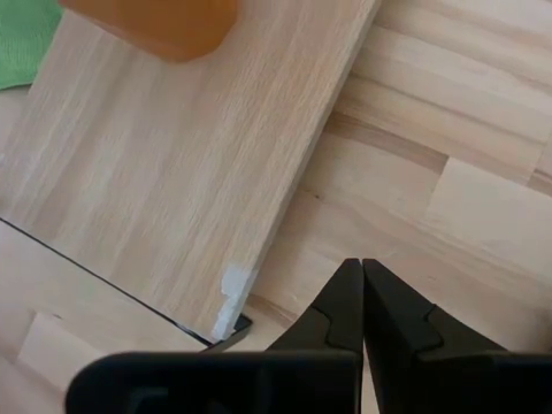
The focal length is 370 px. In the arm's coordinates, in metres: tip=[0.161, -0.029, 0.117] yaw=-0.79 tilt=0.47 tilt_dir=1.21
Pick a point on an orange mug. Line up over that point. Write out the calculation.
Orange mug: pixel (154, 23)
Going straight down, the gripper lands at: (391, 253)
Offset right in the image ≈ -0.107 m
Offset up in the image ≈ 0.115 m
Image right, in the arm's axes = (cos(yaw), sin(yaw)) = (cos(-0.79), sin(-0.79)) = (0.704, -0.710)
Image up, in the arm's axes = (-sin(yaw), cos(yaw)) = (0.710, 0.704)
Move = offset right × image right + offset up × image up = -0.107 × (0.704, -0.710) + 0.115 × (0.710, 0.704) = (0.006, 0.157) m
Goal = tip + move = (0.161, -0.029) + (0.006, 0.157) = (0.167, 0.128) m
Distance to move = √(0.006² + 0.157²) = 0.157 m
Already lined up (within 0.02 m)? 0.157 ≥ 0.02, so no
